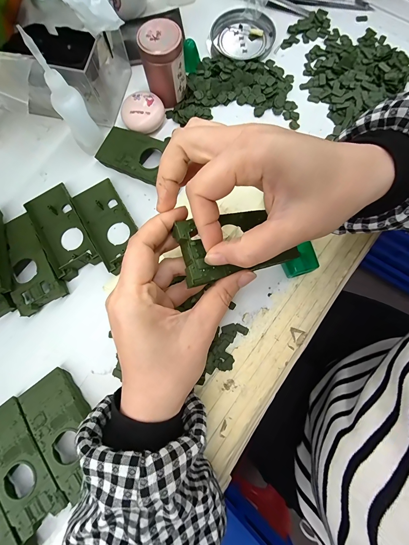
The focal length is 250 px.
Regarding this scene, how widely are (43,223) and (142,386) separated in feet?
0.733

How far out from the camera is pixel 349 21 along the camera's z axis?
1.068 feet

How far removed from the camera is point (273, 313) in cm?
25.4

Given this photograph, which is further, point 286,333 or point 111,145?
point 111,145

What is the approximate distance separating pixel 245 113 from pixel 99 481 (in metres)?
0.364

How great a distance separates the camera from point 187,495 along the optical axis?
161 mm

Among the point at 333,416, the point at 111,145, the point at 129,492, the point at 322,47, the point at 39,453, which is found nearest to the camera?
the point at 129,492

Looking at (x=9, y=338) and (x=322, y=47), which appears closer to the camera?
(x=9, y=338)

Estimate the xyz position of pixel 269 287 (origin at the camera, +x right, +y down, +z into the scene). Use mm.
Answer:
(67, 15, 260)

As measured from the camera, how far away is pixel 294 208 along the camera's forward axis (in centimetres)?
14.2

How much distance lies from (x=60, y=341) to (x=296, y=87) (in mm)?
396

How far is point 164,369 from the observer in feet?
0.498

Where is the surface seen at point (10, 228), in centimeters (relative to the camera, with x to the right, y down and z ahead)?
(-20.7, -4.8, 27.0)

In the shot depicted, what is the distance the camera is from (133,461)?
14.2 cm

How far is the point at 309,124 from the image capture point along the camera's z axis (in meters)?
0.297

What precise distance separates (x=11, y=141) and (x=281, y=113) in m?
0.328

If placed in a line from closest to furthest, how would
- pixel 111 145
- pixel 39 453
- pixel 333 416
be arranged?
pixel 39 453
pixel 333 416
pixel 111 145

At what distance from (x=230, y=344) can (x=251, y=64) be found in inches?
12.78

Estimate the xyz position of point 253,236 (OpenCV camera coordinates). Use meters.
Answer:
(0.029, -0.021, 0.149)

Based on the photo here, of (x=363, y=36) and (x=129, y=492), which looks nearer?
(x=129, y=492)

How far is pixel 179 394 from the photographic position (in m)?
0.159

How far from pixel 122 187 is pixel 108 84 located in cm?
13.8

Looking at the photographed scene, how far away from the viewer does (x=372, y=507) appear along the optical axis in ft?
0.529
